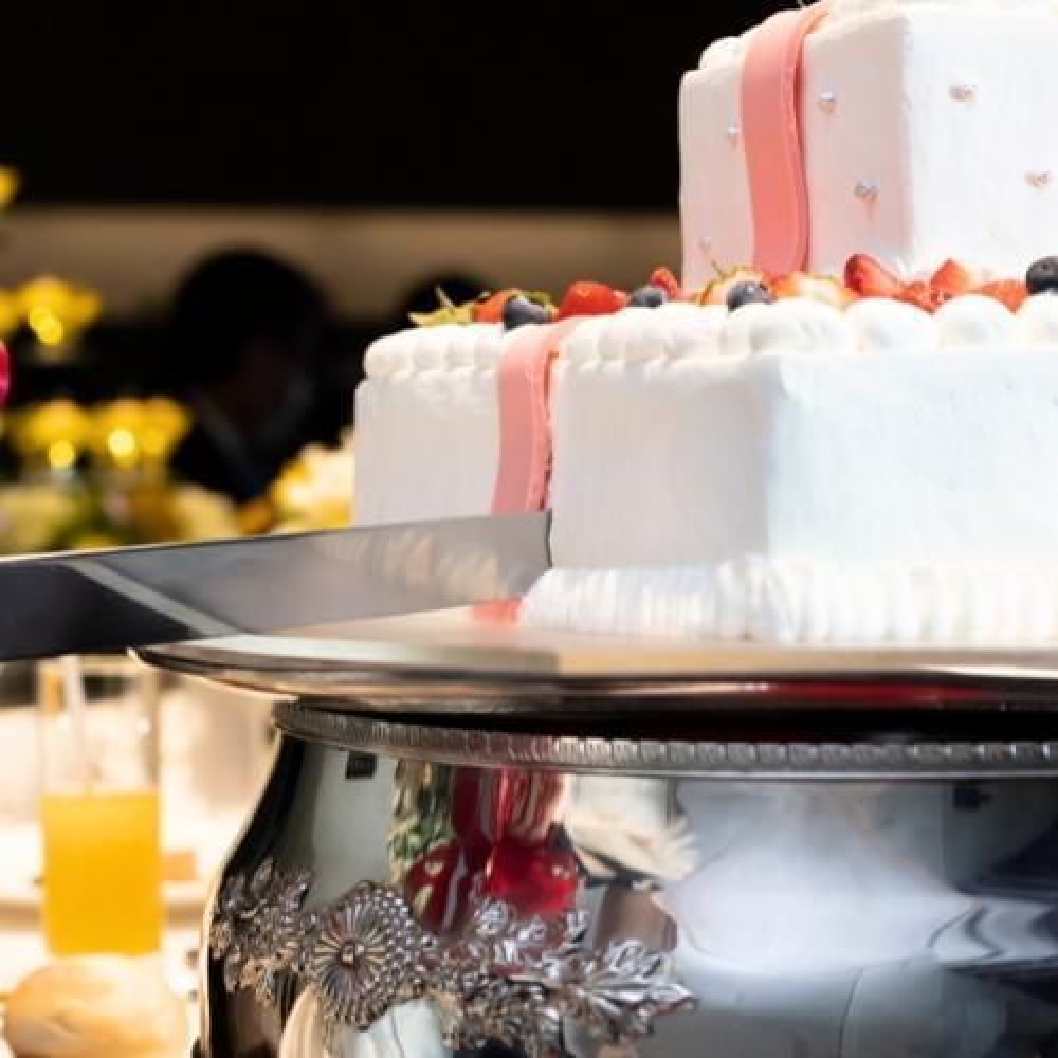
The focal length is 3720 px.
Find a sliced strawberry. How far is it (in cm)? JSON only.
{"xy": [813, 288], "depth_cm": 134.9}
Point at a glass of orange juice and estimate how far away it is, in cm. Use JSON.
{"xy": [100, 805], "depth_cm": 175.3}
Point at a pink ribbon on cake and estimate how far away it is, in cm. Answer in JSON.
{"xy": [523, 430], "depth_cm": 140.5}
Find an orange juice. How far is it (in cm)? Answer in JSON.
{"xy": [102, 872], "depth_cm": 170.9}
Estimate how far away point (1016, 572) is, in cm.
127.6
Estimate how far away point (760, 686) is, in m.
1.14
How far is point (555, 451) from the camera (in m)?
1.39
